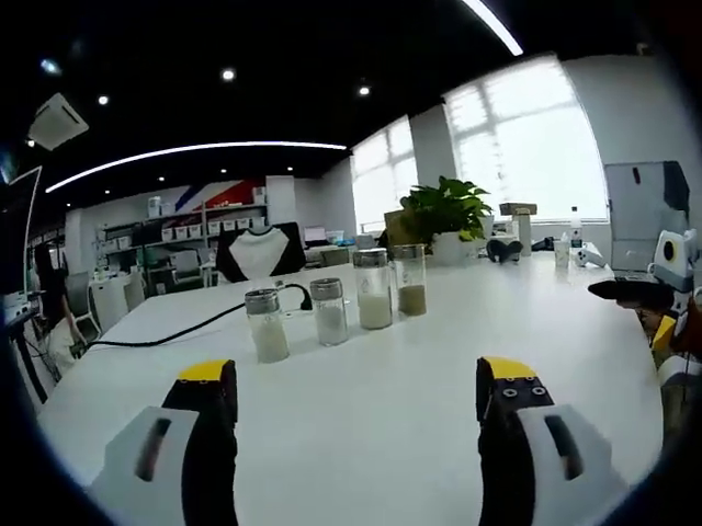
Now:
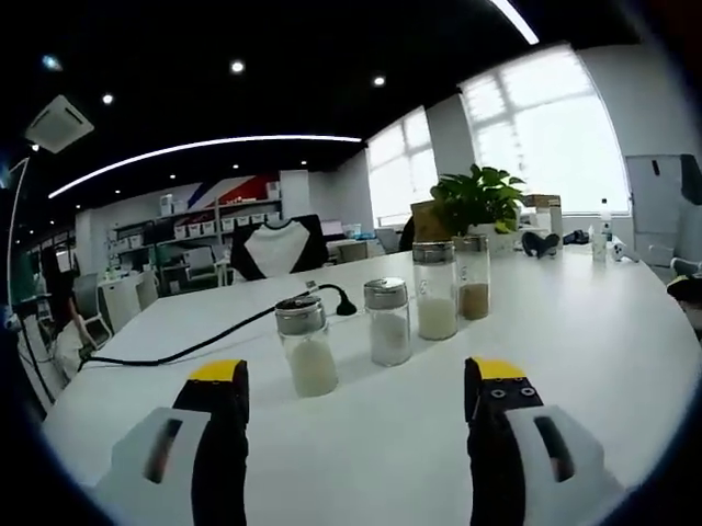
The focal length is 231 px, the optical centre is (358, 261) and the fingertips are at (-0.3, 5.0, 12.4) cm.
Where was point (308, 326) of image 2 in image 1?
[266, 308]
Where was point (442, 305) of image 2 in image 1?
[379, 301]
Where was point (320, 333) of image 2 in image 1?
[276, 314]
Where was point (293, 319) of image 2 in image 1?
[255, 303]
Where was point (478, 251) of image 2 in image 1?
[415, 257]
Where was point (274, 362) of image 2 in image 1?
[244, 342]
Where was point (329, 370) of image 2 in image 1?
[282, 345]
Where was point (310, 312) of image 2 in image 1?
[268, 298]
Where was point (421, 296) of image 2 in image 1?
[363, 294]
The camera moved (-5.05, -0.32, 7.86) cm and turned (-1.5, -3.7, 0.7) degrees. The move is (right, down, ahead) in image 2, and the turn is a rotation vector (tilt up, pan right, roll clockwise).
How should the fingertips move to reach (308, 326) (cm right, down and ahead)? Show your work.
Match in image 1: (266, 308)
Lens distortion: too large to triangulate
Estimated depth ≈ 18.2 cm
Right of the camera ≈ -4.1 cm
Down from the camera ≈ 5.4 cm
Offset = (right, down, depth) - fingertips = (-4.1, 5.4, 18.2) - (-0.3, 5.0, 12.4) = (-3.8, 0.4, 5.8) cm
Between the fingers? no
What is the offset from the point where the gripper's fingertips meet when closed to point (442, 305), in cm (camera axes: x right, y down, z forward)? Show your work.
Match in image 1: (379, 301)
Lens distortion: too large to triangulate
Estimated depth ≈ 26.0 cm
Right of the camera ≈ 10.1 cm
Down from the camera ≈ 5.2 cm
Offset = (right, down, depth) - fingertips = (10.1, 5.2, 26.0) - (-0.3, 5.0, 12.4) = (10.4, 0.2, 13.6) cm
Between the fingers? no
